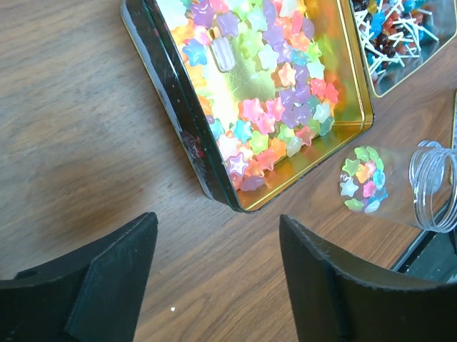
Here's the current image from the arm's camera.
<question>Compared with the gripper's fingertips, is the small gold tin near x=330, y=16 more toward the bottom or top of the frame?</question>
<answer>The small gold tin near x=330, y=16 is closer to the top edge than the gripper's fingertips.</answer>
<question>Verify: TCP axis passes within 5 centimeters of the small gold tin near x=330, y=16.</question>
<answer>No.</answer>
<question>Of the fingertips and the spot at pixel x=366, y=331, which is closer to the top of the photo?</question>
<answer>The fingertips are nearer the top of the photo than the spot at pixel x=366, y=331.</answer>
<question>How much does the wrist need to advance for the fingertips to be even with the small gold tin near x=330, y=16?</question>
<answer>About 0.194 meters, forward only.</answer>
